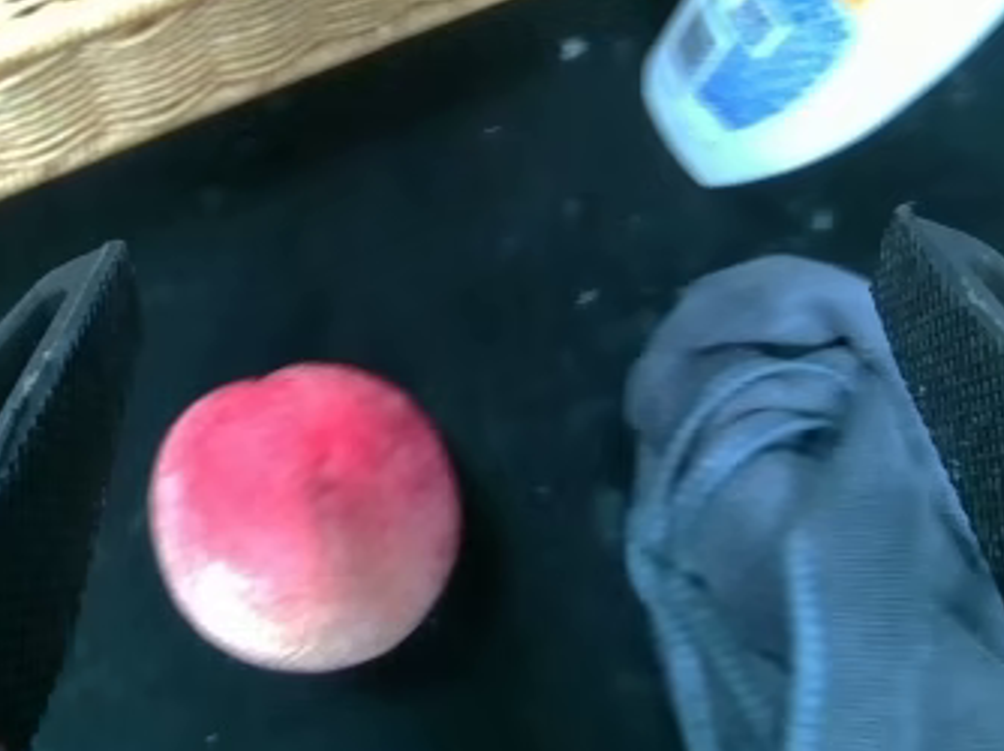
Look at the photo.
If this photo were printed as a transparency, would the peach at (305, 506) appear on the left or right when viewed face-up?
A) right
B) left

B

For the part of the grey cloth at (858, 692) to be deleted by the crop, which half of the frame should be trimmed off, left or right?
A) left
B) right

B

